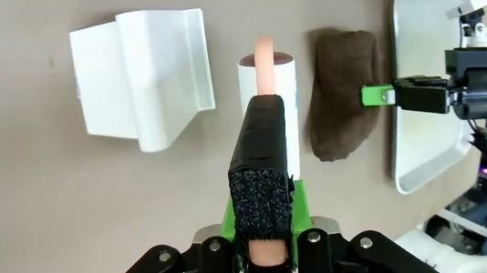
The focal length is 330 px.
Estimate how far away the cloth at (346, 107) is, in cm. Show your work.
Real span ≈ 17.0 cm
Edge pixels: (345, 157), (348, 30)
Apparent span = sqrt((348 - 345)^2 + (157 - 30)^2) = 127 px
Depth = focal length * real span / apparent span = 330 * 17.0 / 127 = 44.2 cm
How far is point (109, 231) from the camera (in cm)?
33.8
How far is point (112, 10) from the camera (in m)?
0.294
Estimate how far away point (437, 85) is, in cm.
33.9
